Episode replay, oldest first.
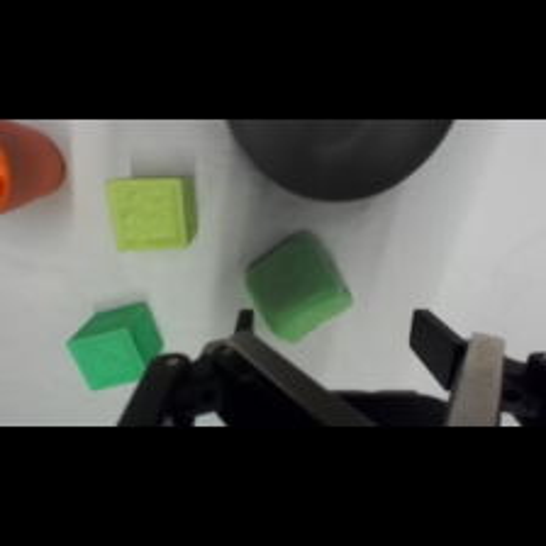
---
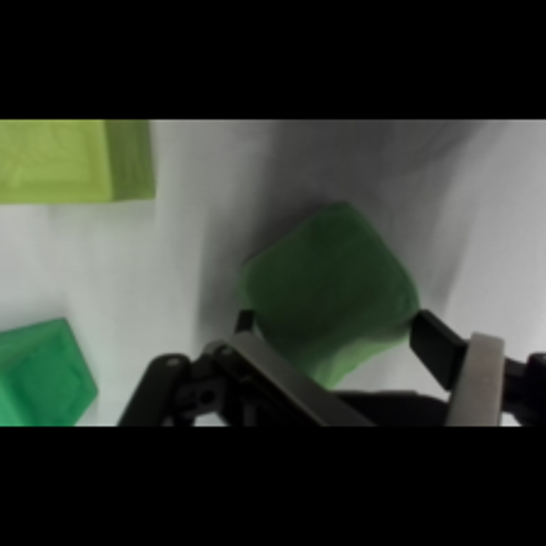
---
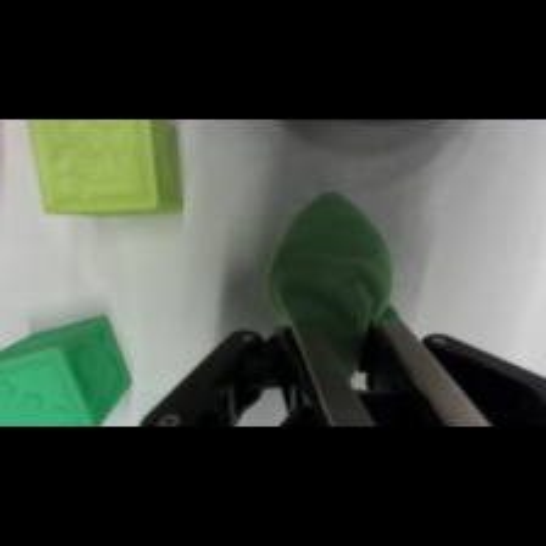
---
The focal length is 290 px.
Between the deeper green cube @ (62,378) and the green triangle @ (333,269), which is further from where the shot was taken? The deeper green cube.
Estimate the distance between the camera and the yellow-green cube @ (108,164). Roughly 14.0 centimeters.
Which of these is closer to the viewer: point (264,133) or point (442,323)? Point (264,133).
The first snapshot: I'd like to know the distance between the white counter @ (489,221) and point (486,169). Roughly 5.2 centimeters.
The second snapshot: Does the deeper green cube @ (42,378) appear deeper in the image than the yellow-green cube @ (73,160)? Yes.
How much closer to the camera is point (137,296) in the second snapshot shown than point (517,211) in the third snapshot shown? 3.7 centimeters.
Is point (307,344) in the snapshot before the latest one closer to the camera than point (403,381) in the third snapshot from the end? Yes.
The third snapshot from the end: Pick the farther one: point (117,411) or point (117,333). Point (117,411).
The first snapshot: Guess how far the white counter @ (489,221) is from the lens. Roughly 30.4 centimeters.
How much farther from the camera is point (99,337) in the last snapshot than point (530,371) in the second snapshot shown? 8.7 centimeters.
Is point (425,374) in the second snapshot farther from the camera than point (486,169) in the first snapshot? No.
